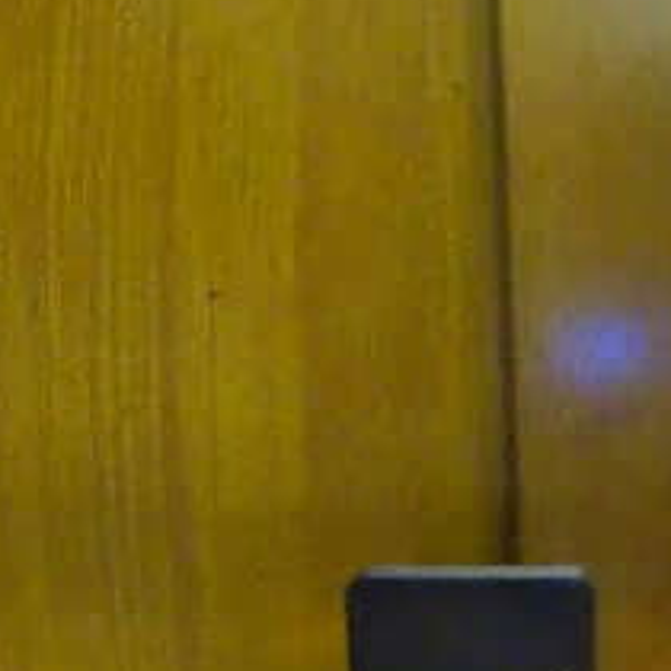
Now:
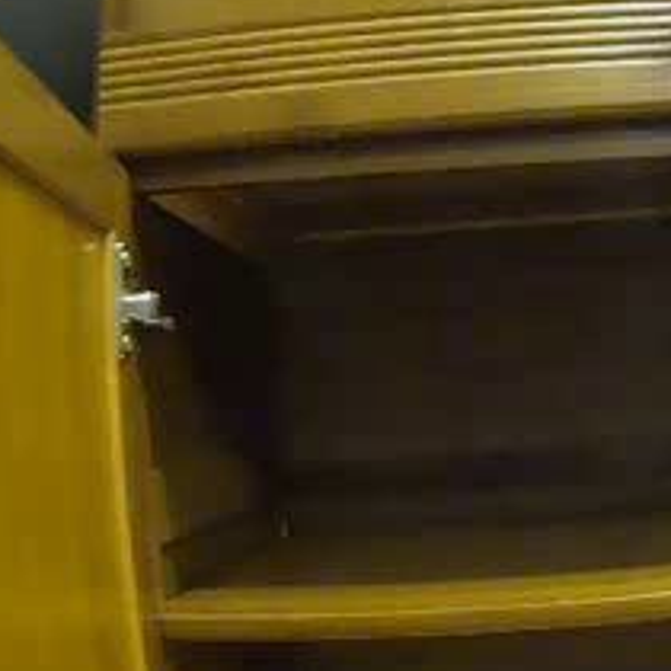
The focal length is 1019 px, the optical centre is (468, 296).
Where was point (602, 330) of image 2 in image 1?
hidden
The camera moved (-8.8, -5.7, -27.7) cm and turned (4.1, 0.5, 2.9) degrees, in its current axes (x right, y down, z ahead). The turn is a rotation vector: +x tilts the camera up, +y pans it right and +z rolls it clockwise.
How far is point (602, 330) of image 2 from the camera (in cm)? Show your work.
Same point in image 1: hidden, so can't triangulate
Estimated depth ≈ 83.0 cm
